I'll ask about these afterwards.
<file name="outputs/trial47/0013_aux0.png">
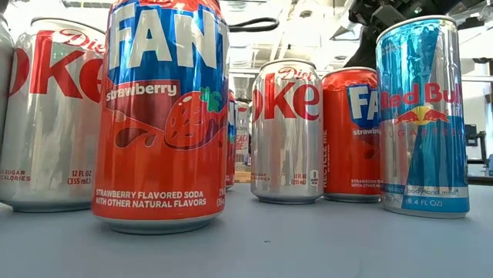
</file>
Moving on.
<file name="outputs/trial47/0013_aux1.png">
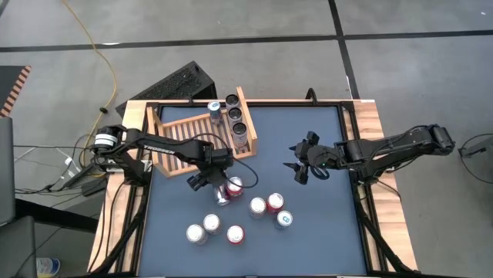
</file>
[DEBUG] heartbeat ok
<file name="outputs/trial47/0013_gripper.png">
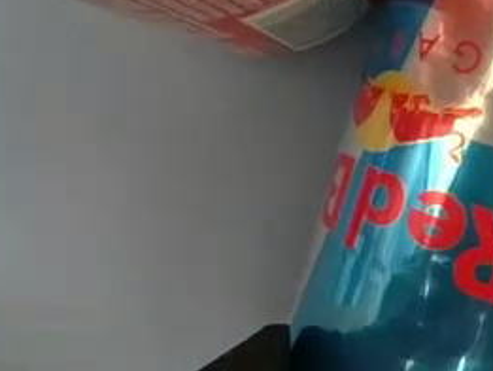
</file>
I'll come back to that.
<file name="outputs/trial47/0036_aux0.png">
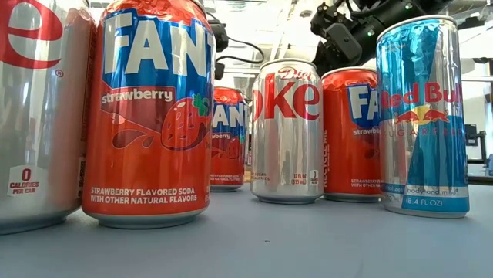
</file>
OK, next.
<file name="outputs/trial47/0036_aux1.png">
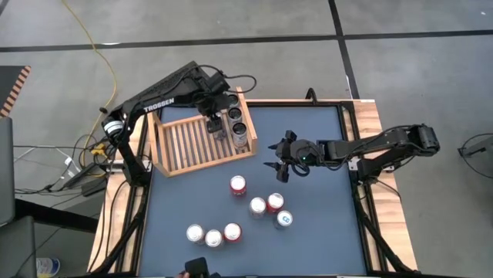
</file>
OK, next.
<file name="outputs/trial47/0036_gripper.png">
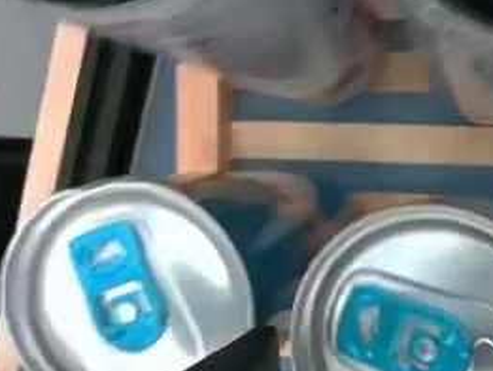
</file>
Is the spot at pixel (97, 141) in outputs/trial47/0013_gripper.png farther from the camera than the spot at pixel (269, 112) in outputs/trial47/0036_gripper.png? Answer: no
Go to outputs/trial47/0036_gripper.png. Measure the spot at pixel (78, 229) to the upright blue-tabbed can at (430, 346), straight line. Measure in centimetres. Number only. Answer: 7.2
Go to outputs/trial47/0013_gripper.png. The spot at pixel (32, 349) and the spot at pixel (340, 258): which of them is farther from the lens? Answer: spot at pixel (32, 349)
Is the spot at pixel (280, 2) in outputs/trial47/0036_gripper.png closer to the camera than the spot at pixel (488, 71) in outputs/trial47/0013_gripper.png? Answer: no
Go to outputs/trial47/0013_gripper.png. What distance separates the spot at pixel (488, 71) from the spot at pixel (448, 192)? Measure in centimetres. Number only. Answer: 1.8
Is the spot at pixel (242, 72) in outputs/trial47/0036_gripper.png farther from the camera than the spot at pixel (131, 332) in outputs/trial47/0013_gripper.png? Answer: no
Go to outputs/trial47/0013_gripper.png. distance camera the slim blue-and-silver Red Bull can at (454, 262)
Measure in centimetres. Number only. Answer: 8.6
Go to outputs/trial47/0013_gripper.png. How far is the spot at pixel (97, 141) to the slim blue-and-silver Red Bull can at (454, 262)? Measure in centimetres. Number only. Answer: 11.2
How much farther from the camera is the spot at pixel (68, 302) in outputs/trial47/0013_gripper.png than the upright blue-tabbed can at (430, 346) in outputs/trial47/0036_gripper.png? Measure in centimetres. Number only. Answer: 7.4
